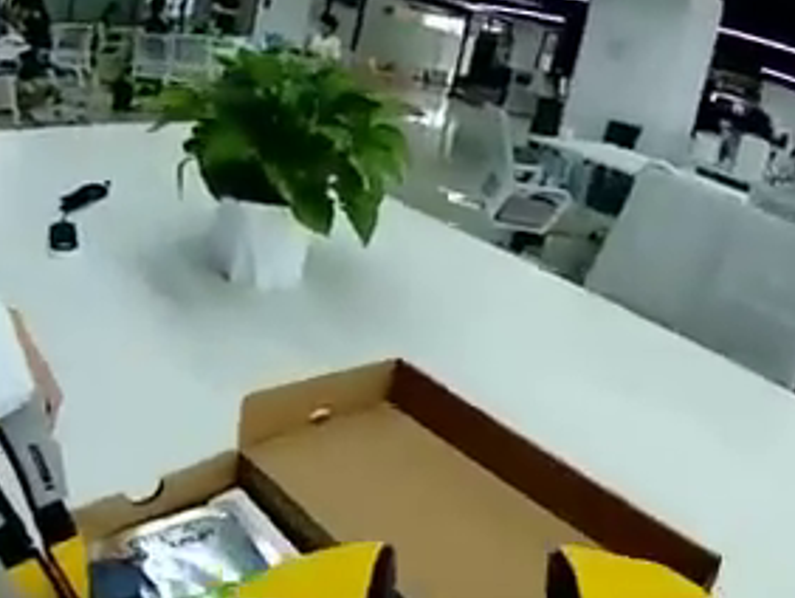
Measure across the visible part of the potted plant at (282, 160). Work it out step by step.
Physical span ~ 26.5 cm
Edges: (211, 191), (396, 112)
Span in the image = sqrt((396 - 211)**2 + (191 - 112)**2) = 201 px
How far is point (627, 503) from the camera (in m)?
0.379
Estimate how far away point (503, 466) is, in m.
0.431
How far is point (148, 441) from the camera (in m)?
0.470
